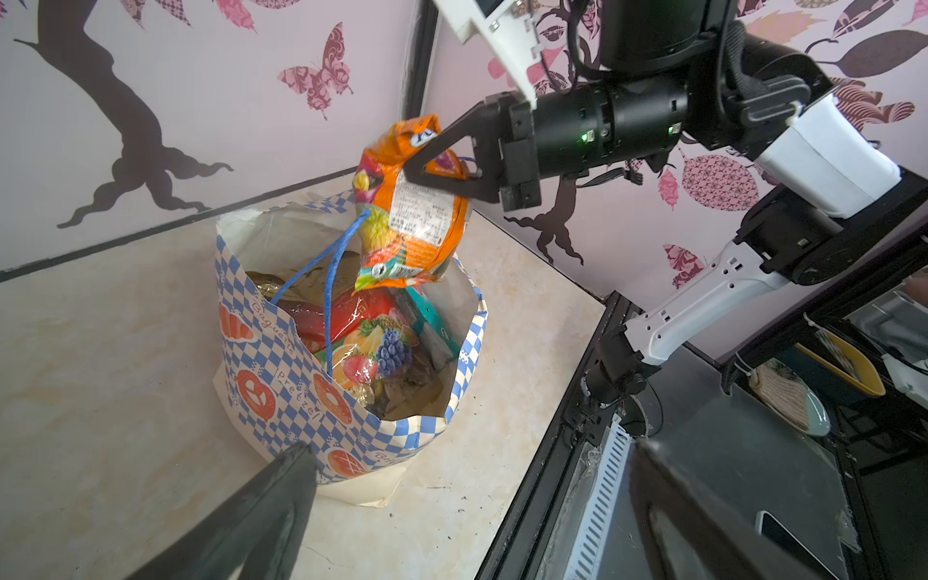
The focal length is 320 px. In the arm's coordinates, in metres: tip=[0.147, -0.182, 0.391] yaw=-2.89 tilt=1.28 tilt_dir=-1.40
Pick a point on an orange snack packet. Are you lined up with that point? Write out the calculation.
Orange snack packet: pixel (411, 226)
Spot straight below the gripper: below the image
Error right in the image ≈ -0.028 m
Error up in the image ≈ 0.184 m
Image right, in the arm's axes = (cos(yaw), sin(yaw)) = (cos(-2.89), sin(-2.89)) = (-0.969, -0.249)
Image up, in the arm's axes = (-sin(yaw), cos(yaw)) = (0.249, -0.969)
Move = error right · image right + error up · image up = -0.028 · (-0.969, -0.249) + 0.184 · (0.249, -0.969) = (0.073, -0.171) m
Target = tip + move = (0.147, -0.182) + (0.073, -0.171) = (0.220, -0.353) m
Distance to move = √(0.073² + (-0.171)²) = 0.186 m
Lined up (within 0.02 m)? 0.186 ≥ 0.02, so no
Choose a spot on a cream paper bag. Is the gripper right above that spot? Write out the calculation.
Cream paper bag: pixel (281, 371)
Spot straight below the gripper: below the image
Error right in the image ≈ -0.113 m
Error up in the image ≈ 0.113 m
Image right, in the arm's axes = (cos(yaw), sin(yaw)) = (cos(-2.89), sin(-2.89)) = (-0.969, -0.249)
Image up, in the arm's axes = (-sin(yaw), cos(yaw)) = (0.249, -0.969)
Move = error right · image right + error up · image up = -0.113 · (-0.969, -0.249) + 0.113 · (0.249, -0.969) = (0.138, -0.081) m
Target = tip + move = (0.147, -0.182) + (0.138, -0.081) = (0.285, -0.263) m
Distance to move = √(0.138² + (-0.081)²) = 0.160 m
Lined up (within 0.02 m)? 0.160 ≥ 0.02, so no
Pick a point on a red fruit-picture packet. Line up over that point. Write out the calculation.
Red fruit-picture packet: pixel (371, 341)
Spot straight below the gripper: below the image
Error right in the image ≈ -0.051 m
Error up in the image ≈ 0.193 m
Image right, in the arm's axes = (cos(yaw), sin(yaw)) = (cos(-2.89), sin(-2.89)) = (-0.969, -0.249)
Image up, in the arm's axes = (-sin(yaw), cos(yaw)) = (0.249, -0.969)
Move = error right · image right + error up · image up = -0.051 · (-0.969, -0.249) + 0.193 · (0.249, -0.969) = (0.097, -0.174) m
Target = tip + move = (0.147, -0.182) + (0.097, -0.174) = (0.244, -0.356) m
Distance to move = √(0.097² + (-0.174)²) = 0.199 m
Lined up before moving (within 0.02 m)? 0.199 ≥ 0.02, so no
